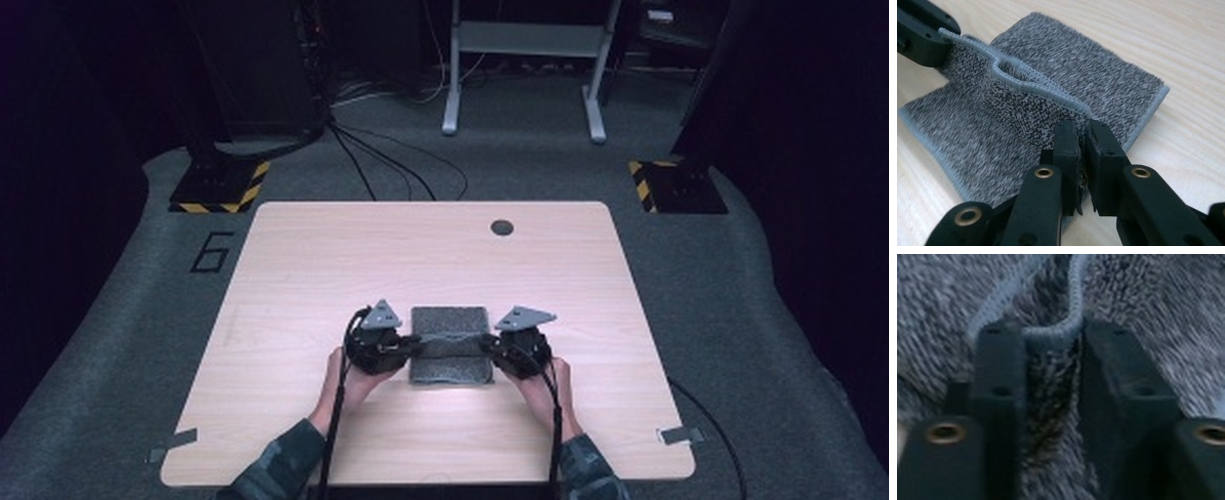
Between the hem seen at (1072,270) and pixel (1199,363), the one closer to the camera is the hem seen at (1072,270).
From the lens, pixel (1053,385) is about 0.105 m away.
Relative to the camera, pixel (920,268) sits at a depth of 0.135 m.
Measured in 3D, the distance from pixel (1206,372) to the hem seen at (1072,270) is 0.074 m.
